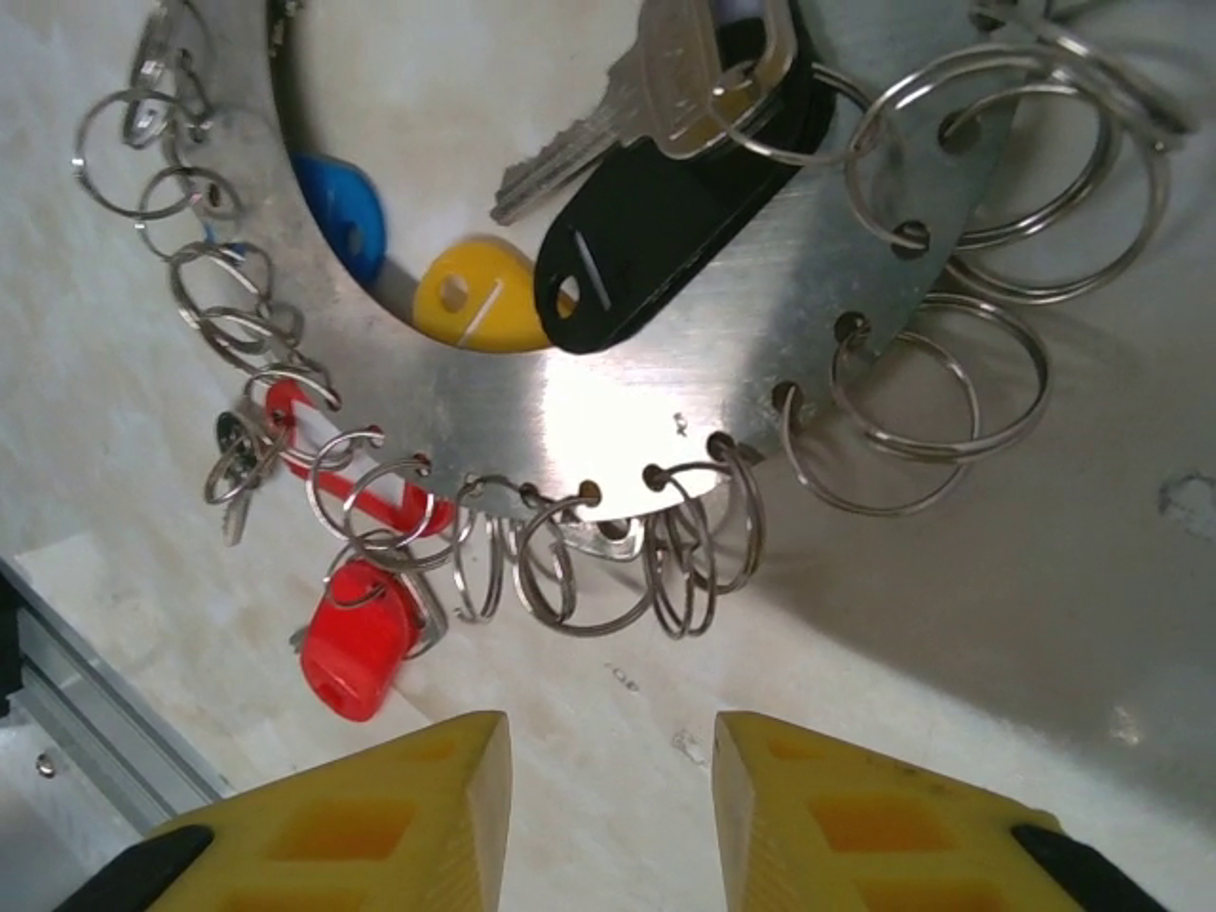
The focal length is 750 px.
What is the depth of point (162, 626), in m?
0.212
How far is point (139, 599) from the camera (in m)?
0.214
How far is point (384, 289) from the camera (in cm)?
13.2
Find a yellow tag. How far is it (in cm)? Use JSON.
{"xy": [475, 304], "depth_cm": 11.9}
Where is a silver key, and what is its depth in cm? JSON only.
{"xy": [665, 76], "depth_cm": 9.0}
